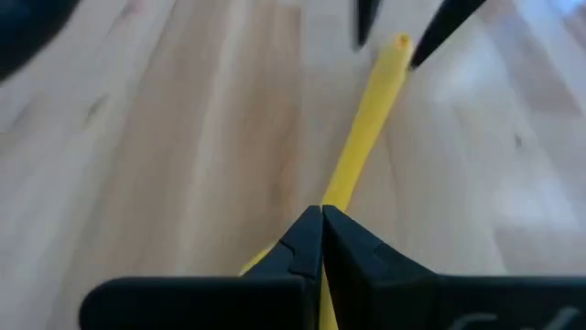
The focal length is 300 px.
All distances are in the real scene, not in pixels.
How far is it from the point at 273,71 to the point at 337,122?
0.042 m

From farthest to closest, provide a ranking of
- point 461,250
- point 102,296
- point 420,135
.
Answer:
point 420,135
point 461,250
point 102,296

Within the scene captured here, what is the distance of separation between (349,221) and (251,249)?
37mm

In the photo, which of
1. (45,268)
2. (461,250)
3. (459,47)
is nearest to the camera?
(45,268)

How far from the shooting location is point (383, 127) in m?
0.142

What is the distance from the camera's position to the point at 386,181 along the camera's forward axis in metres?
0.127

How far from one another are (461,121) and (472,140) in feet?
0.040

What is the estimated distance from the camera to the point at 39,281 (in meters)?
0.091

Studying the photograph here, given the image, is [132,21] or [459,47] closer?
[132,21]

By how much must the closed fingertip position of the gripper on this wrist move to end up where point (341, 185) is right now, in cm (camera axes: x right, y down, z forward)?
(0.9, -1.2, 1.1)

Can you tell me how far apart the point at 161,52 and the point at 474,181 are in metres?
0.161

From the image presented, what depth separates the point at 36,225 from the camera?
0.098 m

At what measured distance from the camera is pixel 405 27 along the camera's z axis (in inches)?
7.34

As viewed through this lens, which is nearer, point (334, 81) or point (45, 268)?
point (45, 268)

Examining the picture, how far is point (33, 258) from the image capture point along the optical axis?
0.093 m

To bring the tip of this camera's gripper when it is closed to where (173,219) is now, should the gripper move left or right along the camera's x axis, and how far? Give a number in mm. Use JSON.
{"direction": "left", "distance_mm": 54}

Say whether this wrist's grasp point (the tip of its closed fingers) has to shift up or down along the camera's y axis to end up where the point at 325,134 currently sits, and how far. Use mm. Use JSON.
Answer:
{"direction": "up", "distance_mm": 34}

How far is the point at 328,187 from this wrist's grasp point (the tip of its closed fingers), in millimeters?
16

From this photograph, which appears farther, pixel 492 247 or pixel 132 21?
pixel 132 21

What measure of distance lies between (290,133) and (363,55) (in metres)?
0.071

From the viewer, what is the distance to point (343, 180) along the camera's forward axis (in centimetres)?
12.2

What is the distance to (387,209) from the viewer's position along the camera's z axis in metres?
0.121

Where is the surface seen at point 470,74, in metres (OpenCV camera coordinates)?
(0.102, -0.054, 0.172)

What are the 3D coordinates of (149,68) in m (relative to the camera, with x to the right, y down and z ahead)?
(-0.069, -0.047, 0.140)

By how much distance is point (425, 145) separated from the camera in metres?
0.140

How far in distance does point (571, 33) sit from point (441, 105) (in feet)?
0.500

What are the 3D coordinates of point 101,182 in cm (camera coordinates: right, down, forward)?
(-7.2, 0.6, 10.9)
